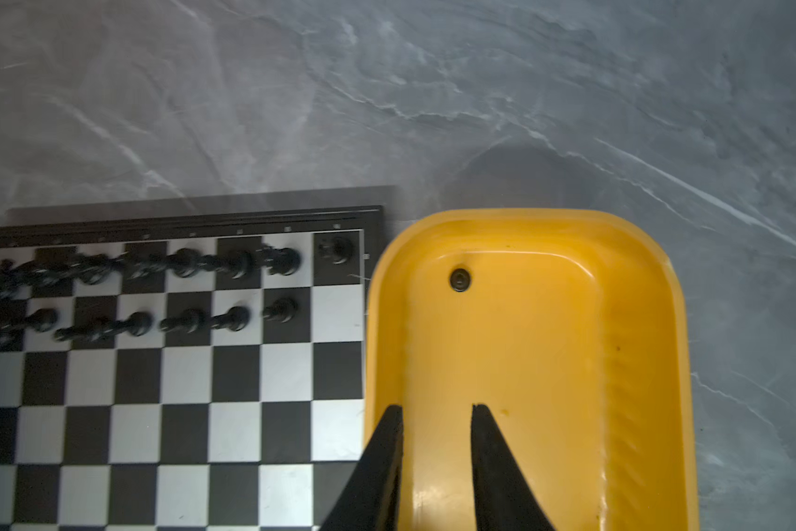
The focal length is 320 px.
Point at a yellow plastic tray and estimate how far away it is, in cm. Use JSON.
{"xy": [559, 340], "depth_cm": 22.0}
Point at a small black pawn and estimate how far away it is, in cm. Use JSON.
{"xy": [235, 319], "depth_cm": 21.2}
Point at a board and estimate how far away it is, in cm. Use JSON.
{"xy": [166, 430], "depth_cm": 21.5}
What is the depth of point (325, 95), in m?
0.254
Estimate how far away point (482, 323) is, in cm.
22.4
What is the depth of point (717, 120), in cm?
23.3
